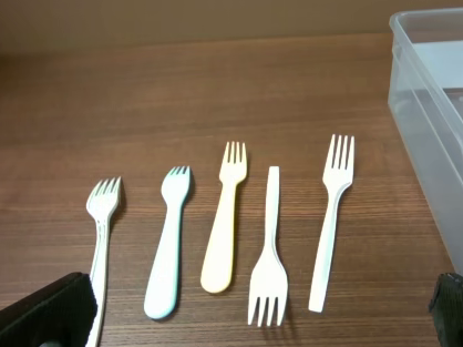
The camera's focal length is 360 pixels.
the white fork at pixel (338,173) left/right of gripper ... right
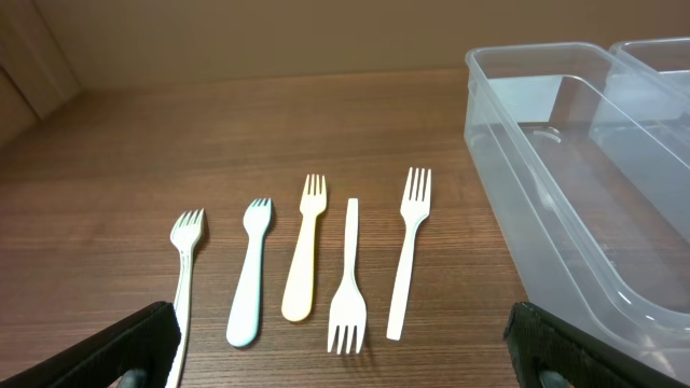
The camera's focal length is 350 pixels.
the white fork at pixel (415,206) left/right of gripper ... right
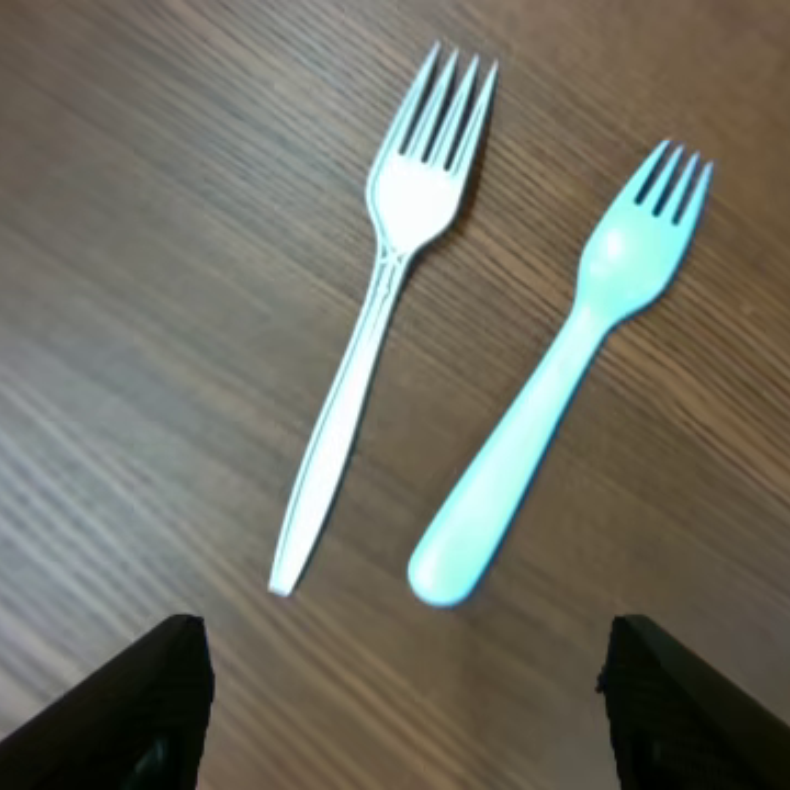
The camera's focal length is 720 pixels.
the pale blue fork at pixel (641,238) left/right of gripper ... right
